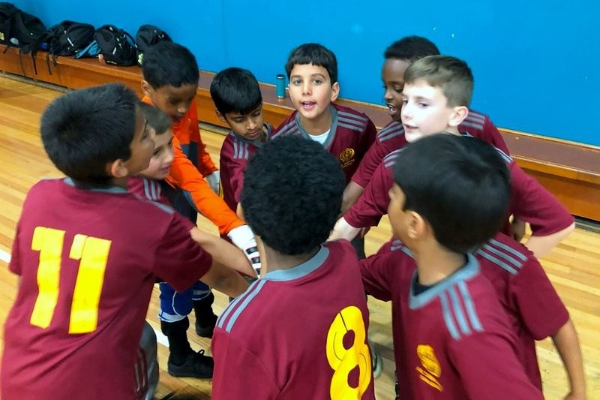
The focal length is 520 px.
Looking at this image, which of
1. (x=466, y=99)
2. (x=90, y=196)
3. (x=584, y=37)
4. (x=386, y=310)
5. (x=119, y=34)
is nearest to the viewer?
(x=90, y=196)

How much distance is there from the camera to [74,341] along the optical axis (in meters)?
1.03

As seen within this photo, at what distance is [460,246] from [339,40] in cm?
316

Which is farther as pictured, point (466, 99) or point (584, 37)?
point (584, 37)

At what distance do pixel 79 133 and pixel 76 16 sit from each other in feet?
16.9

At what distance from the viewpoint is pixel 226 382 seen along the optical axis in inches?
33.3

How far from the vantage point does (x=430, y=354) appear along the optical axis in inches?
36.0

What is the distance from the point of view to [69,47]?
514 centimetres

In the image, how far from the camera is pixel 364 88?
385 cm

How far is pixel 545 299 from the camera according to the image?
1024mm

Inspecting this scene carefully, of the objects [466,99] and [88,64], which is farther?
[88,64]

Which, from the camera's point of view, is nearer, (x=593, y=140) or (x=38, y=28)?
(x=593, y=140)

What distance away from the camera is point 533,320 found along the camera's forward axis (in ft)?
3.38

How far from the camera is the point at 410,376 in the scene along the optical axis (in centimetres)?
104

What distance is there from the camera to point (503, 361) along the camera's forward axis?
81 centimetres

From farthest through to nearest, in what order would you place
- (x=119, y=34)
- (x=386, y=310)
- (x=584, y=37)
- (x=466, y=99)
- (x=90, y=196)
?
1. (x=119, y=34)
2. (x=584, y=37)
3. (x=386, y=310)
4. (x=466, y=99)
5. (x=90, y=196)

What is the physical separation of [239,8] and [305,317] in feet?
12.6

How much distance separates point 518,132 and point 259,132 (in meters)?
2.14

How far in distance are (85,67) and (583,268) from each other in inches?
175

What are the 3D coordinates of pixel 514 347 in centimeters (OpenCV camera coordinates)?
(35, 24, 86)

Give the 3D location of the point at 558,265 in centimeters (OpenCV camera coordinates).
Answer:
(124, 31, 251)

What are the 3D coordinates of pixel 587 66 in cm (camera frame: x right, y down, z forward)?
(162, -75, 294)

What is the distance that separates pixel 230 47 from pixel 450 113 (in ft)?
11.1
